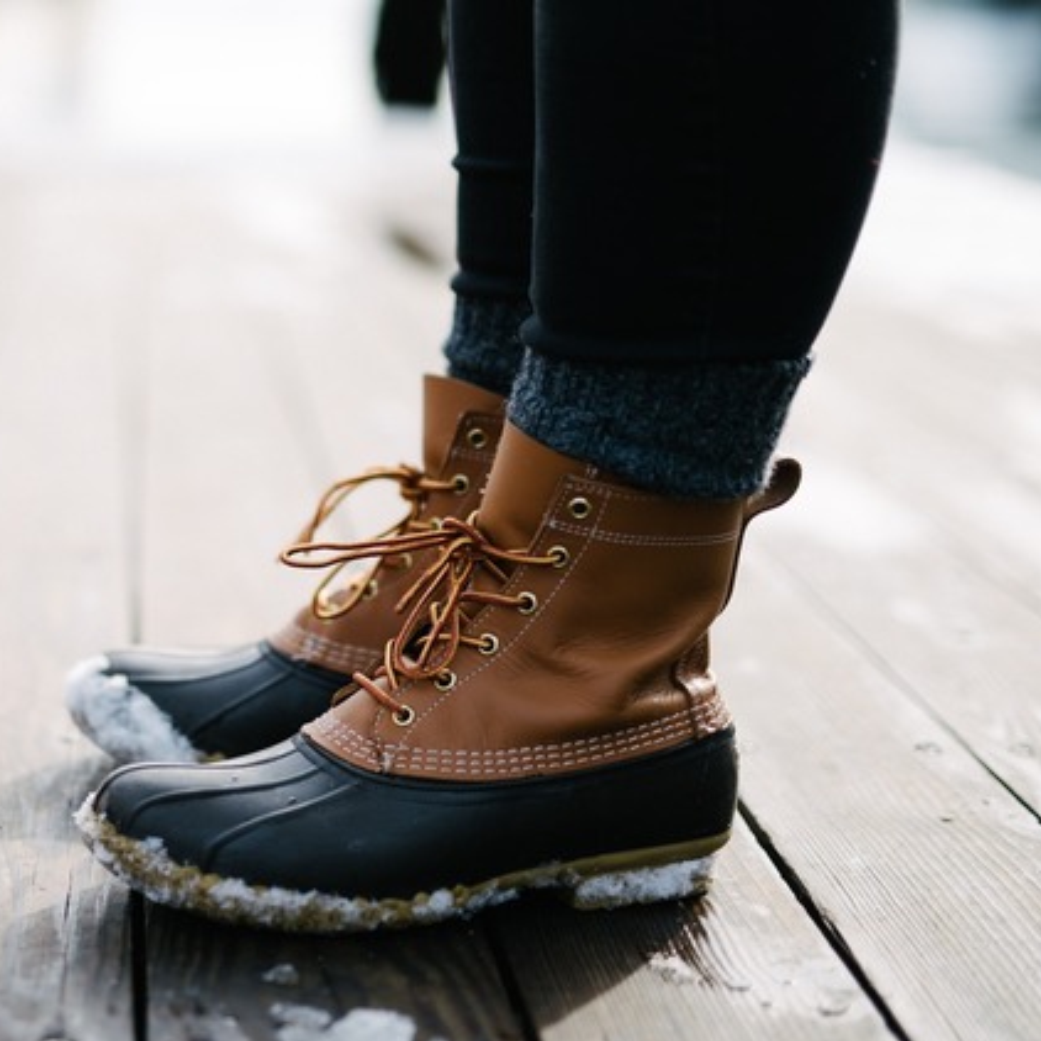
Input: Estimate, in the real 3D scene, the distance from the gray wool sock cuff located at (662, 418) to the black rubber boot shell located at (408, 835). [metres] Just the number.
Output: 0.207
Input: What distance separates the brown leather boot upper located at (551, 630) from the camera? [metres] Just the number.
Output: 1.082
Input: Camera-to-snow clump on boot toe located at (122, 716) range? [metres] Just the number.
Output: 1.217
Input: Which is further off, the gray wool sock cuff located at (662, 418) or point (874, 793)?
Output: point (874, 793)
